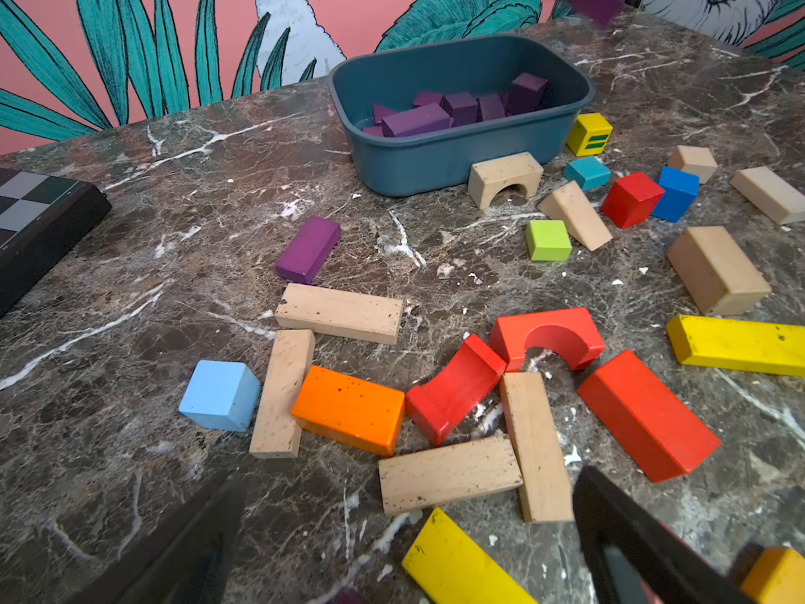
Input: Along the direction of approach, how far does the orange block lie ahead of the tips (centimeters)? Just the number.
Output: 7.8
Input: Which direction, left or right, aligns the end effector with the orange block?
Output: left
